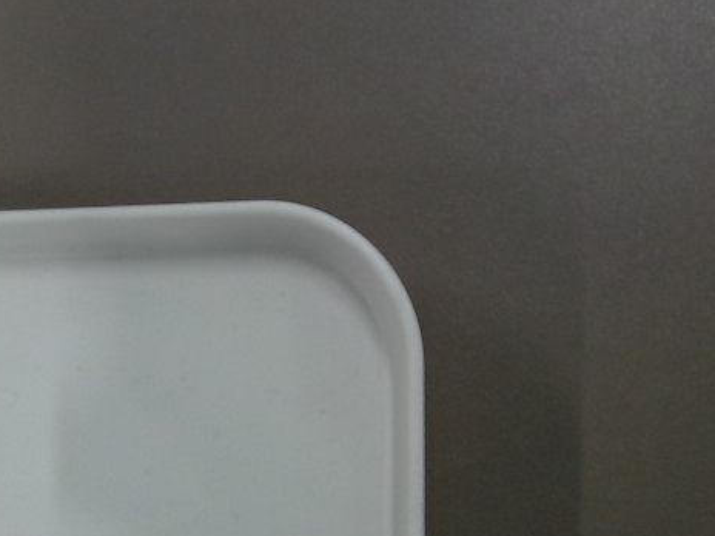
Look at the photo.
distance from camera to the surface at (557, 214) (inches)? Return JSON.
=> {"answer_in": 6.8}
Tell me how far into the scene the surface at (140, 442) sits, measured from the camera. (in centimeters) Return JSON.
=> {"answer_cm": 16.8}
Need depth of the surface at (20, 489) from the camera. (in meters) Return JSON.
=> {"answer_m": 0.171}
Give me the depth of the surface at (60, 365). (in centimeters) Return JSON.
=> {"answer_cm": 17.2}
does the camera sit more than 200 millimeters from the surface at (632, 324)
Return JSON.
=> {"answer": false}
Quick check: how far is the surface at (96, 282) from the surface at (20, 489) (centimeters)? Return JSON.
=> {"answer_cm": 5.3}
